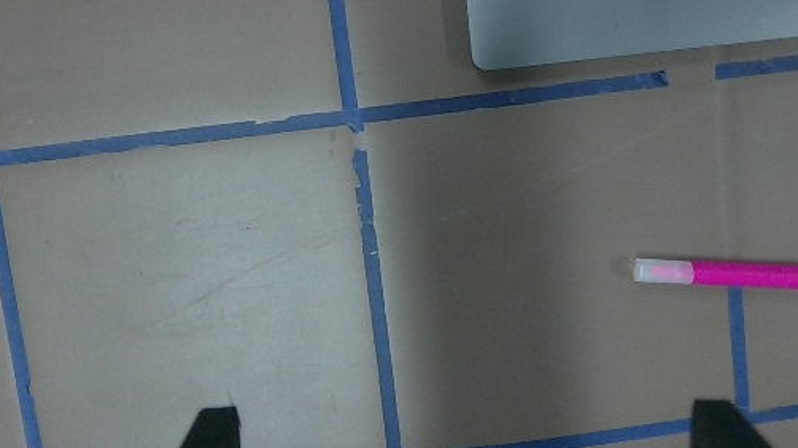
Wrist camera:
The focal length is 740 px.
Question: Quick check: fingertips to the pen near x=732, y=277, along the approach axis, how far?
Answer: 0.319 meters.

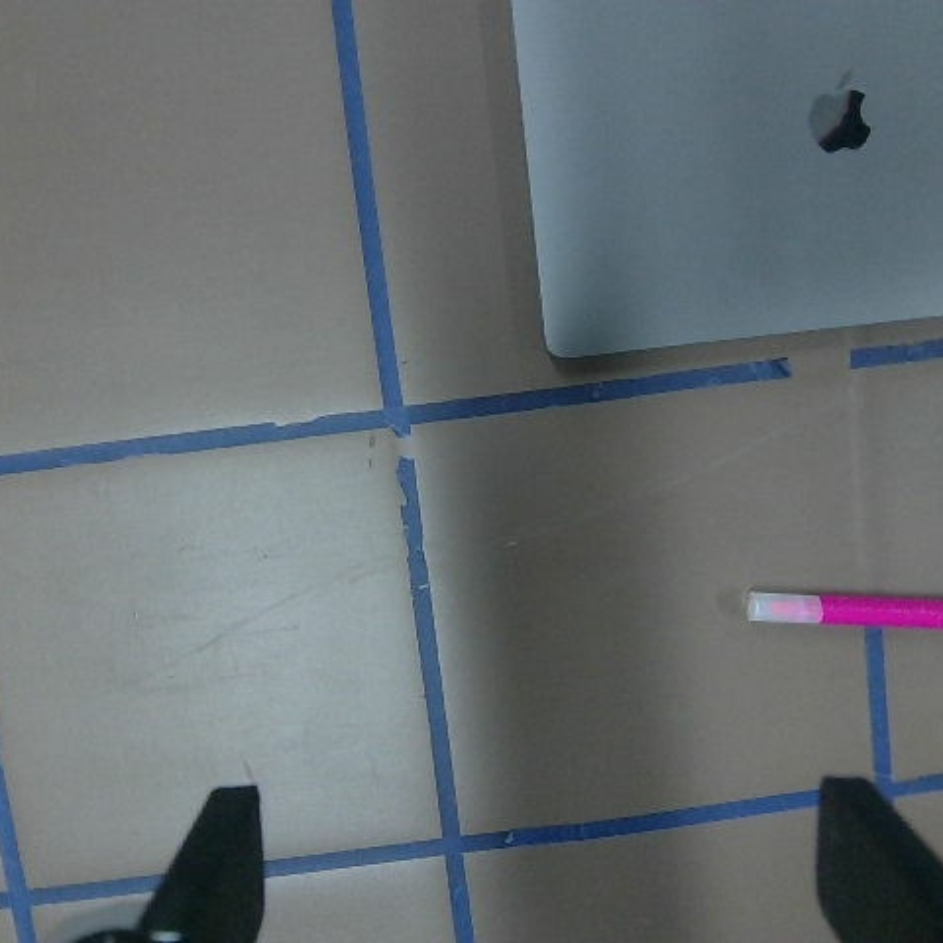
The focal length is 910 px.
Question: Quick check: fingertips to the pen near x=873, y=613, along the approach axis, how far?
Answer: 0.316 meters.

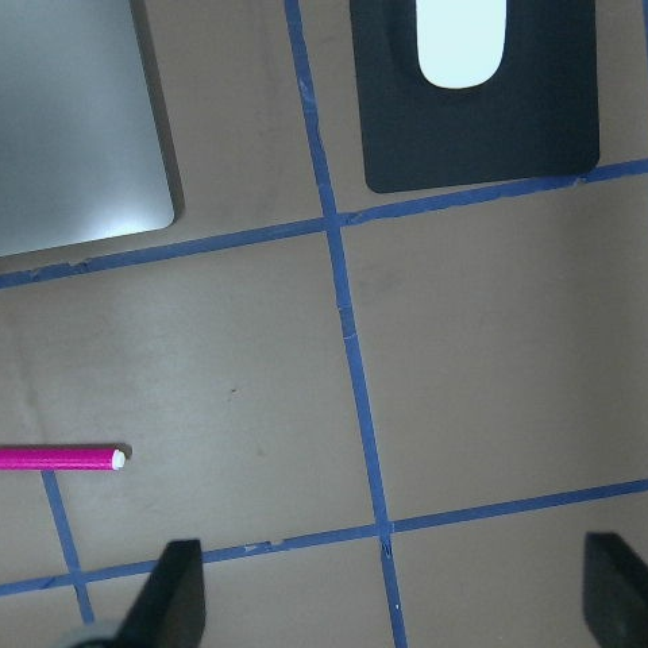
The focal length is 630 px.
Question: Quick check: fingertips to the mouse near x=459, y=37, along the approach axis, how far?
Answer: 0.277 meters.

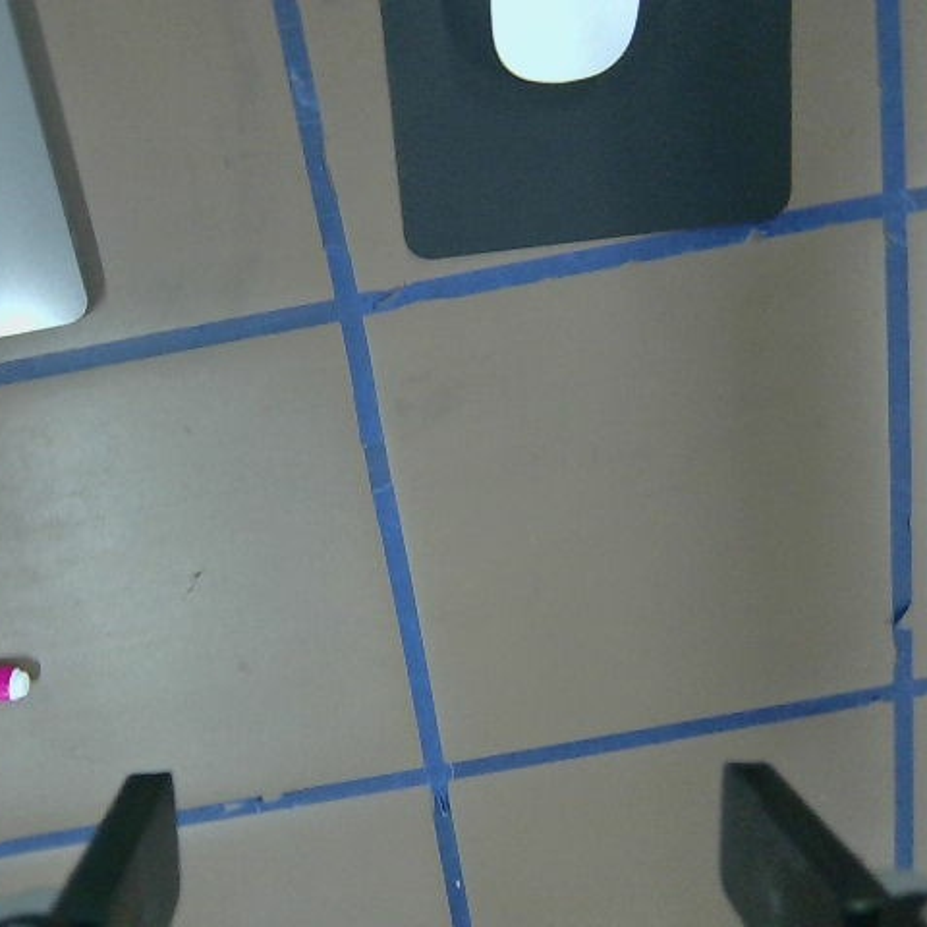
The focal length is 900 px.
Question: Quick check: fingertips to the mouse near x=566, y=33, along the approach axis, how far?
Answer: 0.213 meters.

